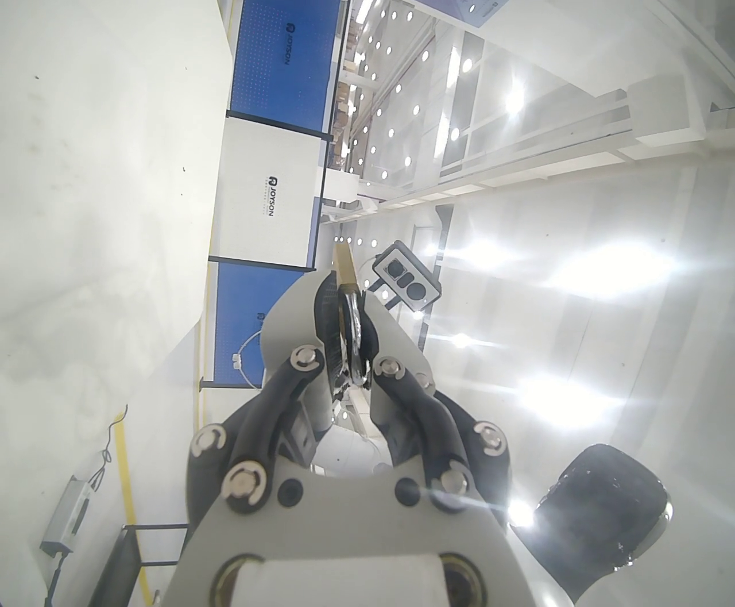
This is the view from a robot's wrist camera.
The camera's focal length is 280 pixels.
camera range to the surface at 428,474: 0.2 feet
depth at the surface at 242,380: 11.5 feet
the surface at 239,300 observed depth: 10.5 feet
